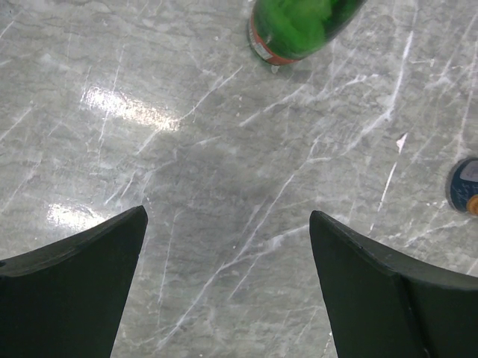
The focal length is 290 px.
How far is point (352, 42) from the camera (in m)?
0.31
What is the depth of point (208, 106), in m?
0.28
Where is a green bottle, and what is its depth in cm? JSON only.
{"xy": [299, 26], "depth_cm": 21.1}
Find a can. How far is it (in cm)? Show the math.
Position in the image: (464, 185)
Endpoints: (461, 159), (461, 212)
Apparent size = 212 − 159 = 53 px
True size ≈ 6.5 cm
Depth = focal length × true size ÷ apparent size = 290 × 6.5 ÷ 53 = 35.6 cm
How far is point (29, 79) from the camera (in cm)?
24.5
